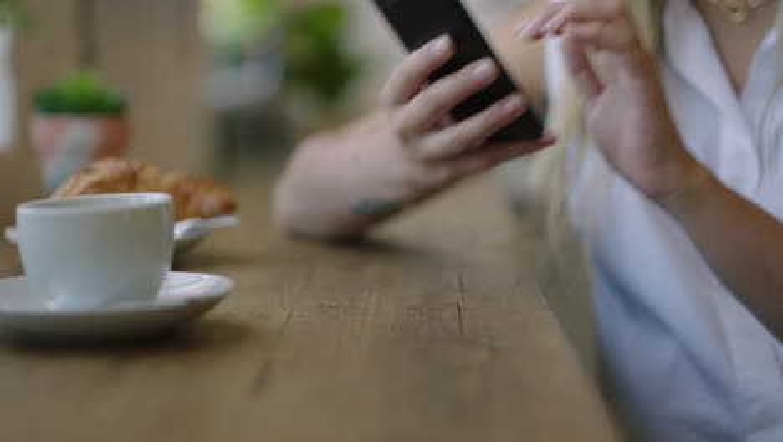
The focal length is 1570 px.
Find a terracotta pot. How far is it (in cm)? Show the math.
Pixel: (76, 143)
Edges: (35, 153), (129, 128)
Span in pixels = √((129 − 35)² + (153 − 128)²) = 97 px
True span ≈ 9.1 cm
Distance from the camera = focal length × true span / span in pixels = 1570 × 9.1 / 97 = 147.3 cm
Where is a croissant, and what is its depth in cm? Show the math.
Pixel: (151, 181)
Edges: (72, 174), (235, 200)
Span in pixels = √((235 − 72)² + (200 − 174)²) = 165 px
True span ≈ 12.6 cm
Distance from the camera = focal length × true span / span in pixels = 1570 × 12.6 / 165 = 119.9 cm
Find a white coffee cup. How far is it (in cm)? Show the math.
Pixel: (96, 248)
Edges: (22, 253), (173, 241)
Span in pixels = √((173 − 22)² + (253 − 241)²) = 151 px
True span ≈ 9.1 cm
Distance from the camera = focal length × true span / span in pixels = 1570 × 9.1 / 151 = 94.6 cm
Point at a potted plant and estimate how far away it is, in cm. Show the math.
Pixel: (77, 126)
Edges: (42, 173), (109, 87)
Span in pixels = √((109 − 42)² + (173 − 87)²) = 109 px
True span ≈ 10.2 cm
Distance from the camera = focal length × true span / span in pixels = 1570 × 10.2 / 109 = 146.9 cm
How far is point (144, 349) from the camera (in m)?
0.949
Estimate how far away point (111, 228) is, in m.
0.935
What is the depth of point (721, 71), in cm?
128.8
